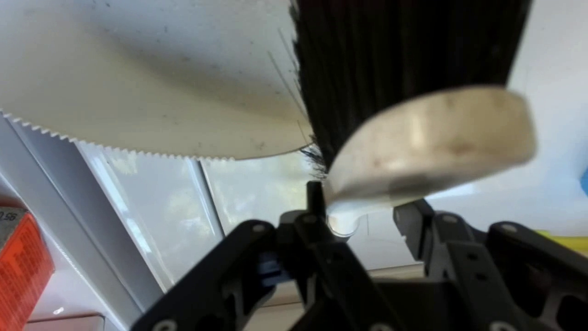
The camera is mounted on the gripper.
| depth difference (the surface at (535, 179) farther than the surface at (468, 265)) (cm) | 22.5 |
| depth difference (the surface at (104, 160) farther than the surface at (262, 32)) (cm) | 5.9 |
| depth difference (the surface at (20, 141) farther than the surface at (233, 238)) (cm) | 17.6 |
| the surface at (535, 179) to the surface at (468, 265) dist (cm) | 28.7 |
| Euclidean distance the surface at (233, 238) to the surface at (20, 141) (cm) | 28.1 |
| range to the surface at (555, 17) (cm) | 22.1 |
